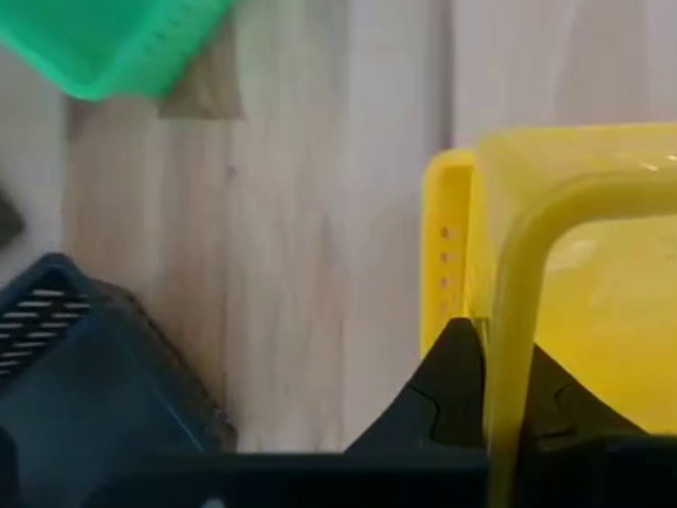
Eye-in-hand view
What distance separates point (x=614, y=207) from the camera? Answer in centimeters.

6.2cm, roughly.

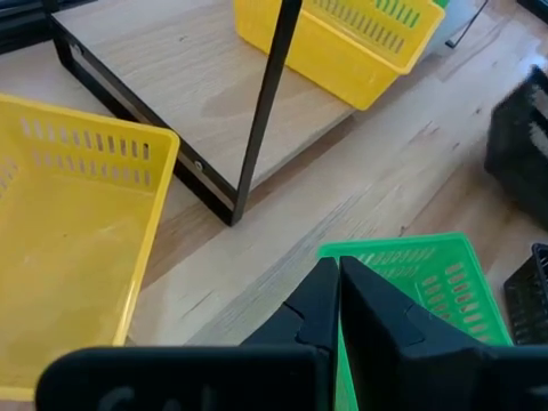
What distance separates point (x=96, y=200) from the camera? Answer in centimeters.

26.3cm, roughly.

